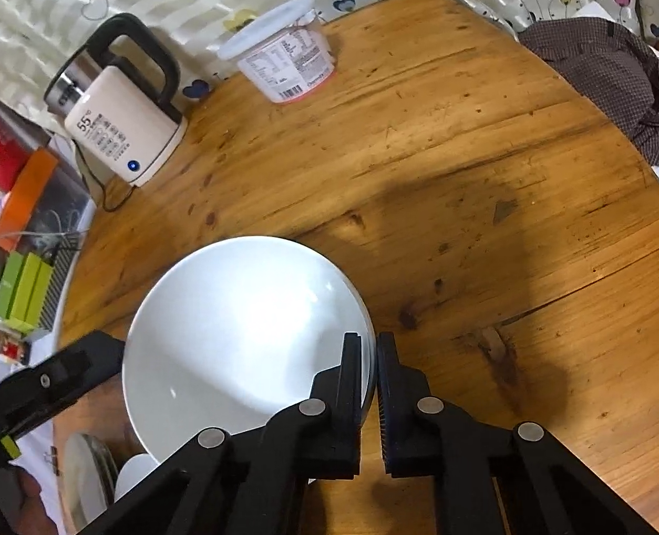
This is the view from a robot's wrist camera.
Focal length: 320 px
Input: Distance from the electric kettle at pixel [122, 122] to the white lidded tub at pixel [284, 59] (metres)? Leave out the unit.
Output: 0.273
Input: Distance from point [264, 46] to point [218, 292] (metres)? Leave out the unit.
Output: 0.234
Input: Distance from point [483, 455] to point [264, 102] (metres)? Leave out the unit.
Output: 0.396
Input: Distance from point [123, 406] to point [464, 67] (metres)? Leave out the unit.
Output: 0.439
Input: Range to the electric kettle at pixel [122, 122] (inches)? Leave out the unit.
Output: 14.2
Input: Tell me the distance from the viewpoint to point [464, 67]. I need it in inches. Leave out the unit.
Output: 8.6
